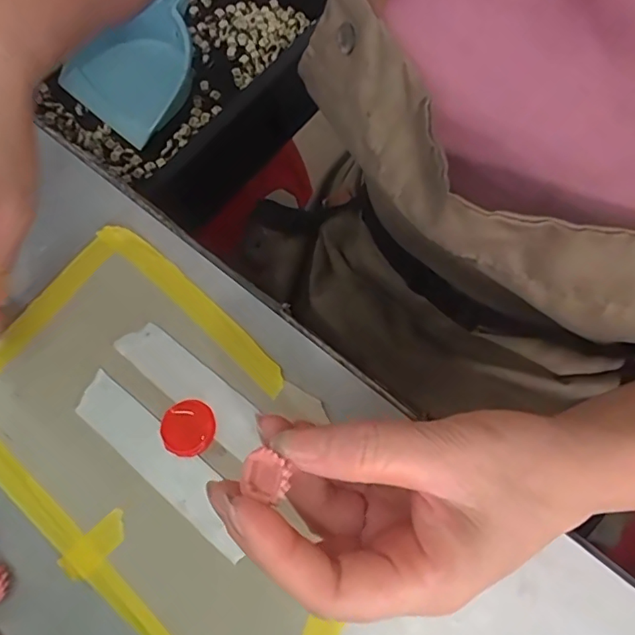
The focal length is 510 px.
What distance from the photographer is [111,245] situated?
299mm

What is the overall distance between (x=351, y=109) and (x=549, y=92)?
9.5cm

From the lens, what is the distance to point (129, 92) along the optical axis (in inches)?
26.10

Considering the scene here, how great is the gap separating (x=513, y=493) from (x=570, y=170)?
0.440 feet

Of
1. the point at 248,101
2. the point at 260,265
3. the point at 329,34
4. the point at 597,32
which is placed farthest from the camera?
the point at 260,265

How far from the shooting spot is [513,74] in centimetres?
21.3

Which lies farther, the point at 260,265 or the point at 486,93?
the point at 260,265

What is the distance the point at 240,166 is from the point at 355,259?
322 mm

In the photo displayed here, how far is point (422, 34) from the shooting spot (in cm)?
21.9

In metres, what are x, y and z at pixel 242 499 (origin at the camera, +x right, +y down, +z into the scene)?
(-0.025, 0.061, 0.172)

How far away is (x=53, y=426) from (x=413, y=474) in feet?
0.615

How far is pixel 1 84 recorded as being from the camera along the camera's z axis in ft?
0.752

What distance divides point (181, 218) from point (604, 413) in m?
0.520

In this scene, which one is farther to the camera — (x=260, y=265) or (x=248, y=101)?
(x=260, y=265)

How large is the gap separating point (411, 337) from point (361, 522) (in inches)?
6.91

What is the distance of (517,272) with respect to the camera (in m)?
0.234

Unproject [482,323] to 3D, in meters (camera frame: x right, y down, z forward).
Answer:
(0.114, 0.004, 0.354)

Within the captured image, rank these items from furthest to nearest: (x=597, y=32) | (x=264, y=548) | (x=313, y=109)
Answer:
(x=313, y=109)
(x=597, y=32)
(x=264, y=548)

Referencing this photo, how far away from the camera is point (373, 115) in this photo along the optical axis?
250 mm

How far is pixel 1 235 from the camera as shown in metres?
0.241

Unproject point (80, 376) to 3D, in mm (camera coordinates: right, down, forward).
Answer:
(-125, 31, 272)

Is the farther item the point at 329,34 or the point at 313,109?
the point at 313,109

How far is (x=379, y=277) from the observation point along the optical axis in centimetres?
38.9
